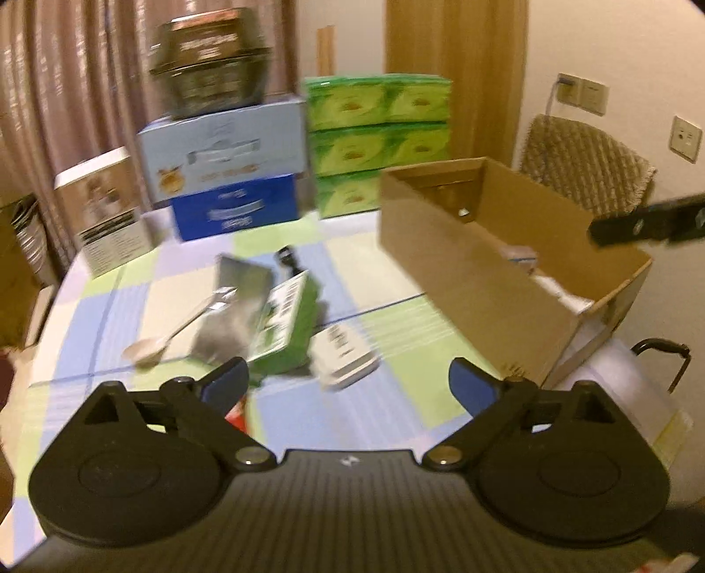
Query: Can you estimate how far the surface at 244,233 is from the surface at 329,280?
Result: ~20.7 cm
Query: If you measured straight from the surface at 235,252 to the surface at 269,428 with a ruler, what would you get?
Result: ~31.7 cm
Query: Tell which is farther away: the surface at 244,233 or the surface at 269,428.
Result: the surface at 244,233
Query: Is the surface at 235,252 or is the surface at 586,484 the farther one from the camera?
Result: the surface at 235,252
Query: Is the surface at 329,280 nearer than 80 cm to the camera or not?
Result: yes
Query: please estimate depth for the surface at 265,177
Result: ~53.0 cm
